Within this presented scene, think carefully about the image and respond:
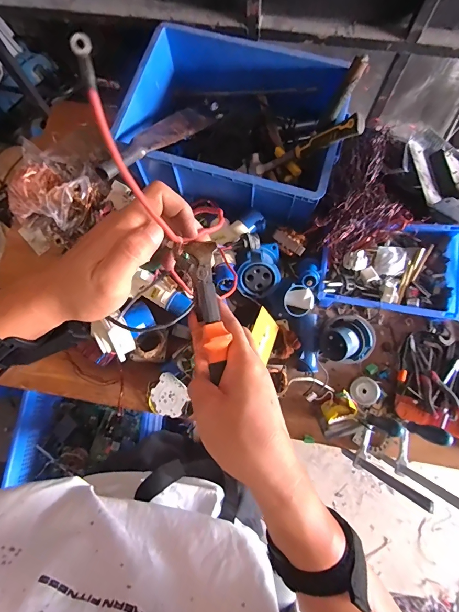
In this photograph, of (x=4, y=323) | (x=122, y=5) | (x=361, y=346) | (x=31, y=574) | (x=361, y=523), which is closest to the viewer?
(x=4, y=323)

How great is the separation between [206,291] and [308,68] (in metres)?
0.813

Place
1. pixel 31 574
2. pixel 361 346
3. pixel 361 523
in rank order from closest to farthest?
pixel 31 574
pixel 361 346
pixel 361 523

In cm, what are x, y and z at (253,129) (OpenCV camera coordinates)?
(6.4, -46.9, 89.4)

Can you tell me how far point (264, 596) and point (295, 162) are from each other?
31.63 inches

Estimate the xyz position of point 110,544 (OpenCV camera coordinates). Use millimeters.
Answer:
(-121, 241, 338)

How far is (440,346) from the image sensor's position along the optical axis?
30.74 inches

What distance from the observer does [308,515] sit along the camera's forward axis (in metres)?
0.218

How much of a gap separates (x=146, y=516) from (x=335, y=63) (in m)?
0.976

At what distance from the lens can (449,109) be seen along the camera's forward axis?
1.162m

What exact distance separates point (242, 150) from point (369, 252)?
44.2cm

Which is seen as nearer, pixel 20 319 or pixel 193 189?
pixel 20 319

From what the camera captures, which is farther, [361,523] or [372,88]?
[361,523]

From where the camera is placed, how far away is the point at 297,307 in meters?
0.752

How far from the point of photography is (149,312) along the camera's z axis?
28.71 inches

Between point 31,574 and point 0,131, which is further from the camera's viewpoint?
point 0,131

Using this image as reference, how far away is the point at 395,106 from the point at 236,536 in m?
1.373

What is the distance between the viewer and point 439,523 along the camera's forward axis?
138.6cm

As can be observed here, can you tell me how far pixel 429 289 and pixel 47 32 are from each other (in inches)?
72.97

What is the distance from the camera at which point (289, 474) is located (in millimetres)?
222

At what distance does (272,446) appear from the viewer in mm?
223

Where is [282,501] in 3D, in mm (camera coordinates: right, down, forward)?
(35, 128, 217)

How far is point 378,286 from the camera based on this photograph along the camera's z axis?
2.436 feet
